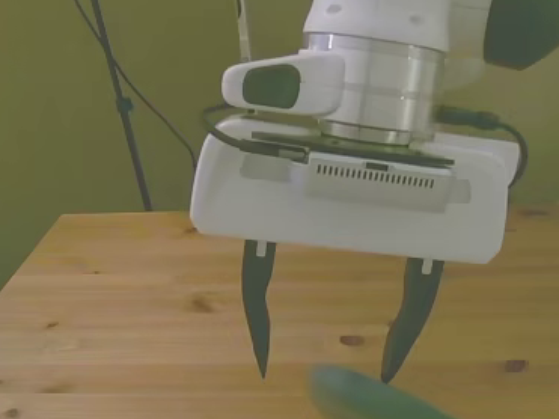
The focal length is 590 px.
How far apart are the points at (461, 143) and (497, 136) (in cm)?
3.1
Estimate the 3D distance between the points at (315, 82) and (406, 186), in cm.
8.7
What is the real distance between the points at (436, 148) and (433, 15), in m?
0.07
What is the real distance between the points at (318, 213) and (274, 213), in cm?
2.7
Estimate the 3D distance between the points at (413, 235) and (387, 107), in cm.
8.7
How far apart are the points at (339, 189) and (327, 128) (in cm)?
3.7
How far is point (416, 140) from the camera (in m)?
0.35
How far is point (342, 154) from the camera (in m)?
0.35
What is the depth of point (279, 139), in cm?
34.4
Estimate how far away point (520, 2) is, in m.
0.37
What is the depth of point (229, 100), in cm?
32.6
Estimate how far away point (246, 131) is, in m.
0.34
